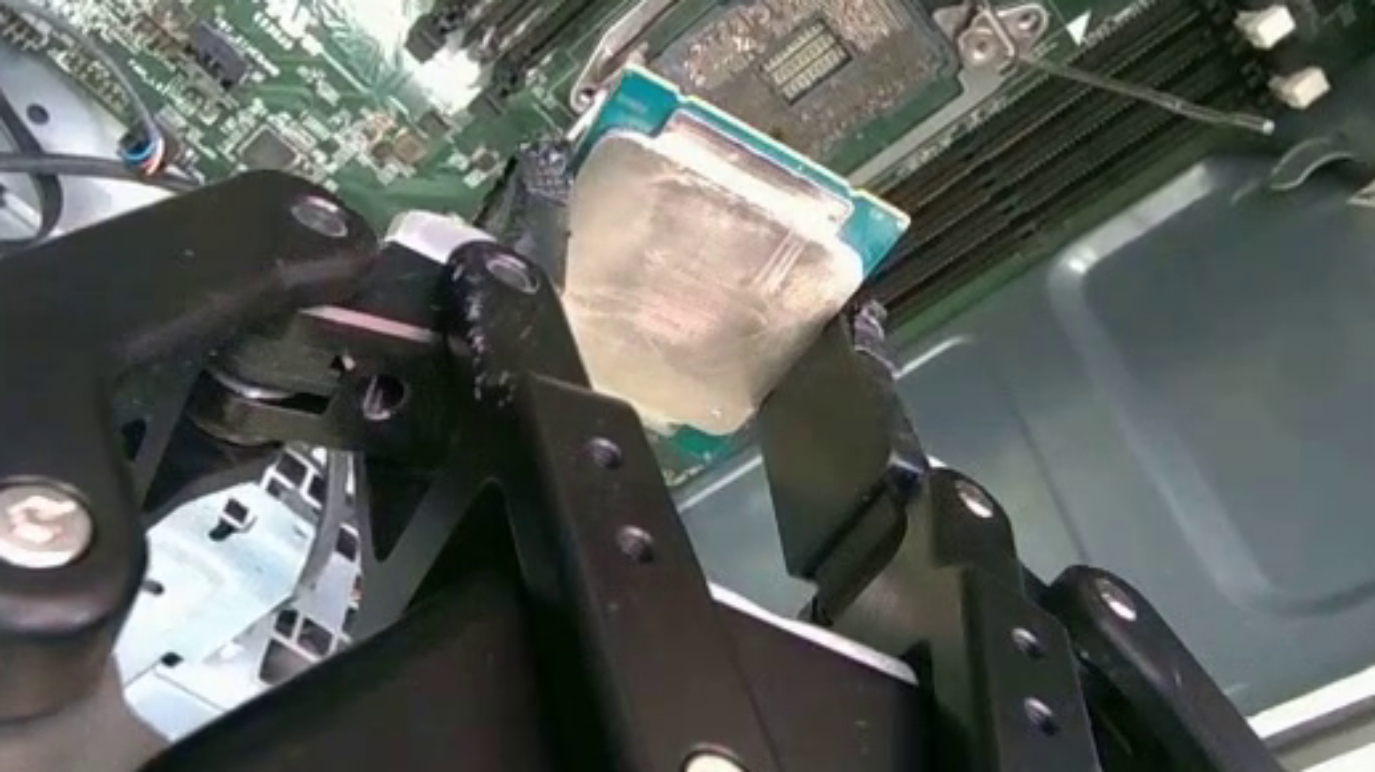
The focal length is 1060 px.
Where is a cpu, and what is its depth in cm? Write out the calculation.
Pixel: (715, 248)
Edge pixels: (570, 201), (810, 337)
Span in pixels = sqrt((810 - 570)^2 + (337 - 201)^2) = 276 px
True span ≈ 4.0 cm
Depth = focal length * true span / span in pixels = 1060 * 4.0 / 276 = 15.4 cm
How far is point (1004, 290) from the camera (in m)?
0.297
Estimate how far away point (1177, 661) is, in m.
0.105
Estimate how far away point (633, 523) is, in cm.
8.1
